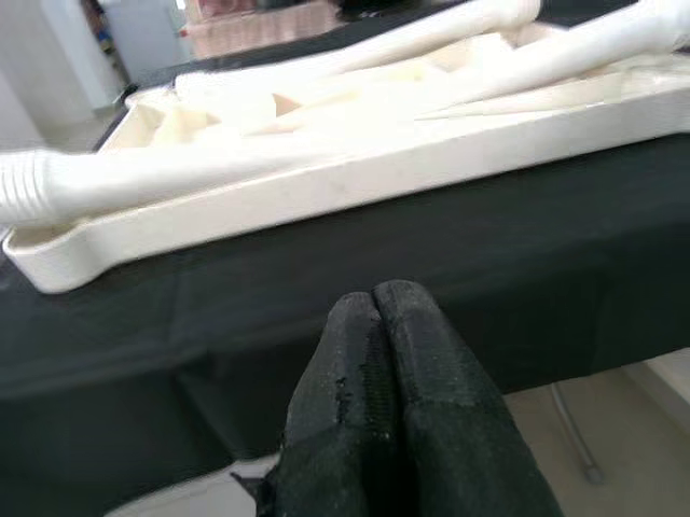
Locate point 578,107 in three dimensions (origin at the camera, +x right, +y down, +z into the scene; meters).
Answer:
(0.146, -0.100, 0.285)

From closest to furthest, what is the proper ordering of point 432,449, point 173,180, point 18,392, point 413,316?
point 432,449 < point 413,316 < point 18,392 < point 173,180

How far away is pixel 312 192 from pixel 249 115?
22.6cm

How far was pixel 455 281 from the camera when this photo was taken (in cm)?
22.6

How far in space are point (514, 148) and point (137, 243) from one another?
0.832 feet

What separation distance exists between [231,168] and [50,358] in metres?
0.146

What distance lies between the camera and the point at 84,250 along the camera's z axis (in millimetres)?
266

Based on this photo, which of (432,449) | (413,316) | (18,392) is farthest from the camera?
(18,392)

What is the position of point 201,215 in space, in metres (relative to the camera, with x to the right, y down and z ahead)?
(-0.098, -0.029, 0.285)

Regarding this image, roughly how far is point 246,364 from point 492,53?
0.435 metres

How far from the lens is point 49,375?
0.222 m

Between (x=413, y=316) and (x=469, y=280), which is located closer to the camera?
(x=413, y=316)

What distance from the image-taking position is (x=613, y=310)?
24.3 centimetres

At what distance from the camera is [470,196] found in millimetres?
285

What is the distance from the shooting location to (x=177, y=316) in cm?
24.1

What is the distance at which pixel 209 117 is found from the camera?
473mm

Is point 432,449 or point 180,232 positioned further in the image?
point 180,232

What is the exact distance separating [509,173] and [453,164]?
41 mm

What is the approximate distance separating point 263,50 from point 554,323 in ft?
2.625

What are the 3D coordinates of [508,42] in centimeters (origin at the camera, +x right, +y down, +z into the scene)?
(17.7, -24.8, 49.8)

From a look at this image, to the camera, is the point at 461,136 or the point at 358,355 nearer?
the point at 358,355

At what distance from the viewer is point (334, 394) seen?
0.064m

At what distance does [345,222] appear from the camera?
0.936 ft
